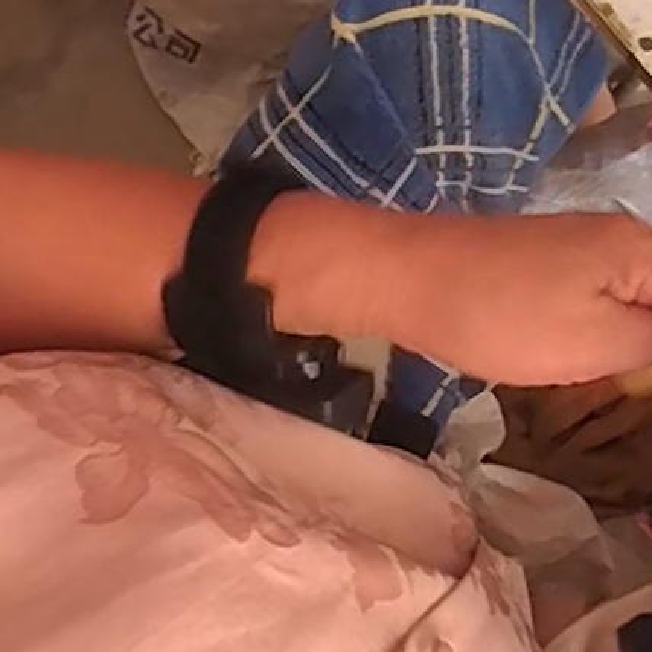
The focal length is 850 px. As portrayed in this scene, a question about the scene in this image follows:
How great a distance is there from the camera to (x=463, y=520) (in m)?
0.332

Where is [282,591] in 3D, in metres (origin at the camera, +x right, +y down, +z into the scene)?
(-0.009, 0.064, 0.223)

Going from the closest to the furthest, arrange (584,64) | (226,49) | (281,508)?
1. (281,508)
2. (584,64)
3. (226,49)

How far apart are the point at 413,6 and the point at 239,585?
0.975ft

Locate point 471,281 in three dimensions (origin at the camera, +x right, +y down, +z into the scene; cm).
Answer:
(4.3, -1.3, 25.0)

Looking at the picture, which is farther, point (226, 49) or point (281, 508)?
point (226, 49)

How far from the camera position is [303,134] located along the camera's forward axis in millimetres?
426

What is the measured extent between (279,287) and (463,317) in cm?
5.7

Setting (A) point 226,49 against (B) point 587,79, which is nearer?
(B) point 587,79

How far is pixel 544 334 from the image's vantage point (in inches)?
9.77

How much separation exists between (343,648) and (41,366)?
0.105 meters

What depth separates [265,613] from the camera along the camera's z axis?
0.710 ft

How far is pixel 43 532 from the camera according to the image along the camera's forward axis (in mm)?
202

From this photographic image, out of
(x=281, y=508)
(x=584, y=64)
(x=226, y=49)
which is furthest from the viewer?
(x=226, y=49)

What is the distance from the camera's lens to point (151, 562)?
205 millimetres

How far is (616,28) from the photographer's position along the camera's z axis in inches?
14.28

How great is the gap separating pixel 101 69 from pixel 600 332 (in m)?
0.868

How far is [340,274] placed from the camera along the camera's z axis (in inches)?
10.14

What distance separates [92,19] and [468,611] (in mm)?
882

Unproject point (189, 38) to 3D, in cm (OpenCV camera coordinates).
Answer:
(-13.2, -28.6, 85.6)

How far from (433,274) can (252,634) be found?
0.346 ft

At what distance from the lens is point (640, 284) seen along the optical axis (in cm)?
25.6
